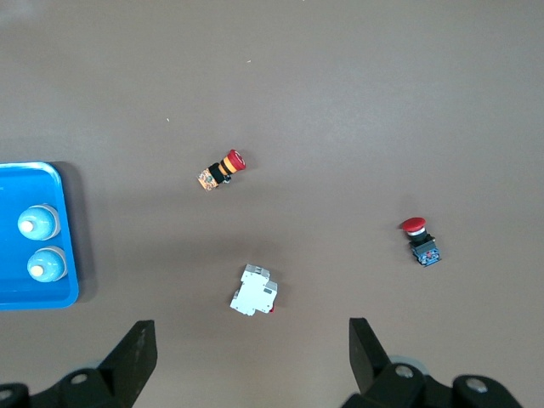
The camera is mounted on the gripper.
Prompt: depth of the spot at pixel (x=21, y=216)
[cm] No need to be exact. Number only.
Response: 56

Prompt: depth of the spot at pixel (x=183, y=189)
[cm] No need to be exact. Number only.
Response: 58

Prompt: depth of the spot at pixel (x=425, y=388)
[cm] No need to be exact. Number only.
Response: 10

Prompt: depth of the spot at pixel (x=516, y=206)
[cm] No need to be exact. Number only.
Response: 55

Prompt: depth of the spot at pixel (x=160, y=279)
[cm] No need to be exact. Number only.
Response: 61

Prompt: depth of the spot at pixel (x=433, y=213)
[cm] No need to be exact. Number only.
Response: 56

